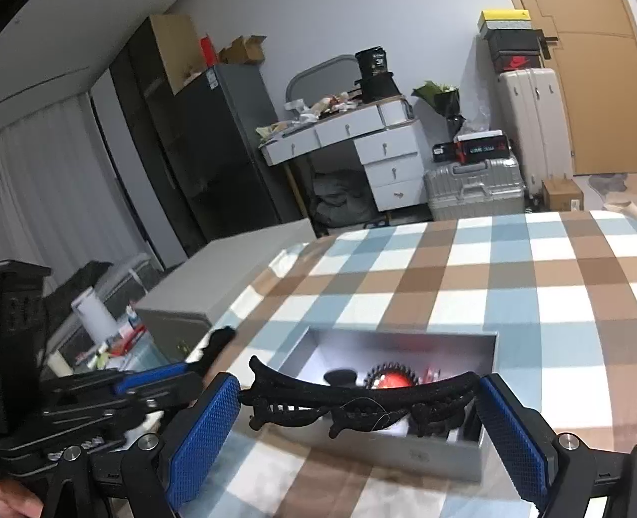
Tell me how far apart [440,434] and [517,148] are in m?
1.625

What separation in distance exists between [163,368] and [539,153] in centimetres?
167.9

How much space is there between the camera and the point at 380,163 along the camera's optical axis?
167.1cm

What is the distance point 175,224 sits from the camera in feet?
9.048

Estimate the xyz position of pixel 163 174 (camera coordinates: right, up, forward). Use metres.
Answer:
(-1.417, 0.779, 2.494)

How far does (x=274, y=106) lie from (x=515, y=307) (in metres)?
2.379

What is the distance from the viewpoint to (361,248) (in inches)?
22.99

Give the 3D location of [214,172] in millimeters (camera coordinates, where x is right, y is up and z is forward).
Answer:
(-784, 652, 2170)

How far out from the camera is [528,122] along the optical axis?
114.7 centimetres

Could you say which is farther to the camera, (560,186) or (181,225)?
(181,225)

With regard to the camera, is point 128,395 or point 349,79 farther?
point 349,79

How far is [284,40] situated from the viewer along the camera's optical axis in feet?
6.267

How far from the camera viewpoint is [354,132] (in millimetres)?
1618

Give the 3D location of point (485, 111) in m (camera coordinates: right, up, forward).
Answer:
(0.867, 0.832, 1.370)

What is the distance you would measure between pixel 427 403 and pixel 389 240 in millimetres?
489

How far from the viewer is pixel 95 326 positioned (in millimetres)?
992

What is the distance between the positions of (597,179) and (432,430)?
2.178 m

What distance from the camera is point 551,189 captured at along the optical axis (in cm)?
108.9

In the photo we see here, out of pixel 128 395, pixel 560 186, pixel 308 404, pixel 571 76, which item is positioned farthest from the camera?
pixel 571 76

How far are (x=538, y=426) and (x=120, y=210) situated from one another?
370.3 centimetres

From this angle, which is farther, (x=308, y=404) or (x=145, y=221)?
(x=145, y=221)

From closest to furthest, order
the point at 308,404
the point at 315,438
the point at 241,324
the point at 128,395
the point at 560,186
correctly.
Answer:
the point at 308,404 → the point at 128,395 → the point at 315,438 → the point at 241,324 → the point at 560,186

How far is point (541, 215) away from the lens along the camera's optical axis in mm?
436
